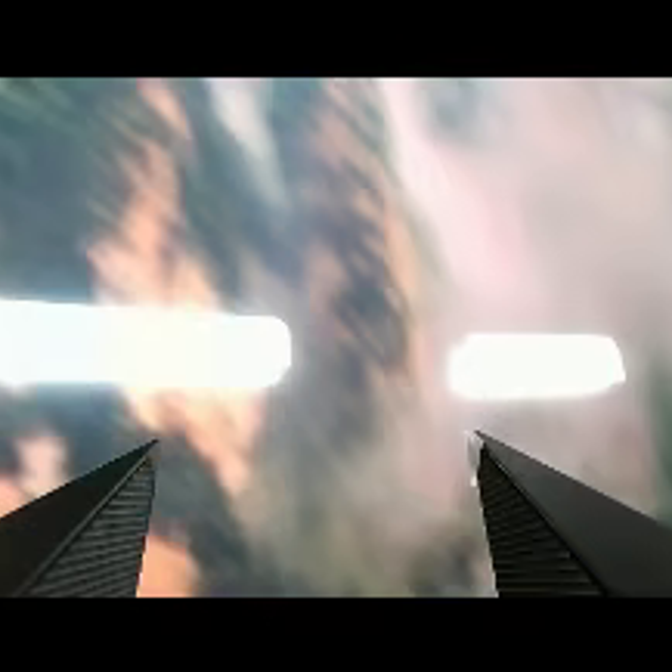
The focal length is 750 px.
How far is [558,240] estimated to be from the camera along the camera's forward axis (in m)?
0.57

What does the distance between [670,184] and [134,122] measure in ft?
1.71

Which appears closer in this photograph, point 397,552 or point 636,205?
point 397,552

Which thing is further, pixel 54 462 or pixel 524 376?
pixel 524 376

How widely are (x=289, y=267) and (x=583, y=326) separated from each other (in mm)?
268

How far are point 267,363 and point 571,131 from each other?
0.36 m

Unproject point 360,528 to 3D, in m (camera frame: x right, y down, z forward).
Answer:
(0.014, 0.108, 0.415)

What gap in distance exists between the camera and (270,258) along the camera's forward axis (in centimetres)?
40.9

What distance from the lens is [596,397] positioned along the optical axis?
0.57 metres

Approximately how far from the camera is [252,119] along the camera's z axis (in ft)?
1.37

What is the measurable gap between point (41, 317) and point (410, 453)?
0.742 ft

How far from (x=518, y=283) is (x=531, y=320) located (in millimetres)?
28

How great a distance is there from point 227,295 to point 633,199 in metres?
0.42

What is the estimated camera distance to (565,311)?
1.846 feet

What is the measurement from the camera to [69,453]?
32.4 cm

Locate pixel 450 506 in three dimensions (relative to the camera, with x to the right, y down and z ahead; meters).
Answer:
(0.071, 0.106, 0.461)

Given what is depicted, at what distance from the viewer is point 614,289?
1.993 ft

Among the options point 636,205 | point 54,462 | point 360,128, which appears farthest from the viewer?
point 636,205

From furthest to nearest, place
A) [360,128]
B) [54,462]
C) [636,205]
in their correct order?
1. [636,205]
2. [360,128]
3. [54,462]

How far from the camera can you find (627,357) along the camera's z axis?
23.67 inches

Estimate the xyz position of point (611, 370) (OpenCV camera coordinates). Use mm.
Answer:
(214, 27, 586)

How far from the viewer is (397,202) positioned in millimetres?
476

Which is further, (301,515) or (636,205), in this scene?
(636,205)
